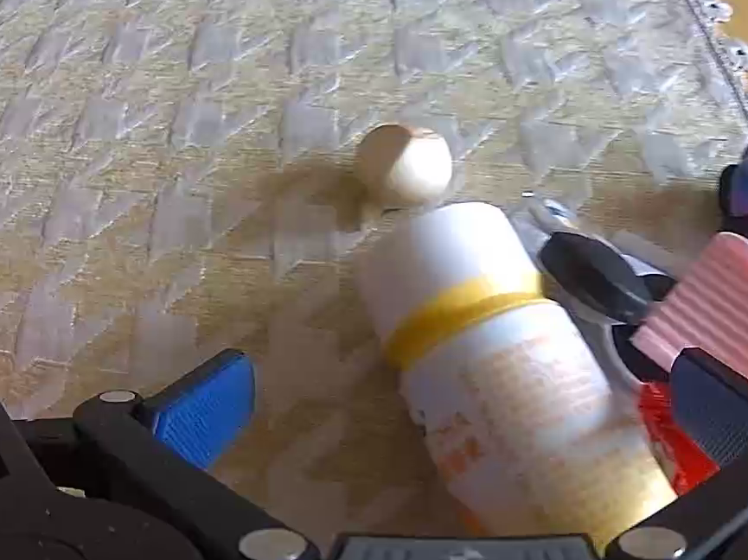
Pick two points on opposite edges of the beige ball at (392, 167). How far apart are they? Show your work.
Actual size ≈ 3.3 cm
Endpoints: (351, 174), (452, 159)
Size in the image = sqrt((452 - 351)^2 + (174 - 159)^2) = 102 px
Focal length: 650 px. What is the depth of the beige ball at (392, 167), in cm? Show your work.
Depth = focal length * actual size / size in the image = 650 * 3.3 / 102 = 21.0 cm
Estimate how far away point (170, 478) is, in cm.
6.9
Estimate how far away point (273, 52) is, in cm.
25.4
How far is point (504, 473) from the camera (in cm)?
12.4
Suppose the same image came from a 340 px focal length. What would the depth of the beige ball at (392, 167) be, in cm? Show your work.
Depth = focal length * actual size / size in the image = 340 * 3.3 / 102 = 11.0 cm
